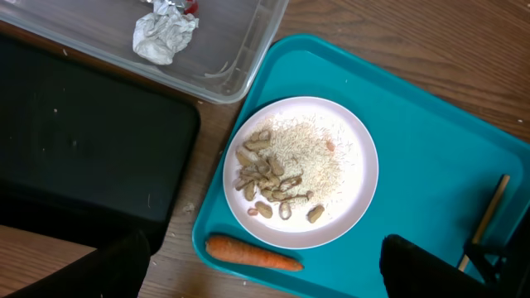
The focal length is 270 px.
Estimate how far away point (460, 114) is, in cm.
33.4
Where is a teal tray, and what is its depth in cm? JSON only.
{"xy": [445, 154], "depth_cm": 35.4}
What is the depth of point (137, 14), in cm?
28.2
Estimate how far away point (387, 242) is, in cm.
9.2
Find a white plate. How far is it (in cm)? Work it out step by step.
Pixel: (295, 234)
Edges: (245, 228), (356, 117)
Span in pixels = sqrt((356 - 245)**2 + (228 - 117)**2) = 157 px
True span ~ 18.6 cm
Distance from the camera = focal length * true span / span in pixels = 270 * 18.6 / 157 = 32.0 cm
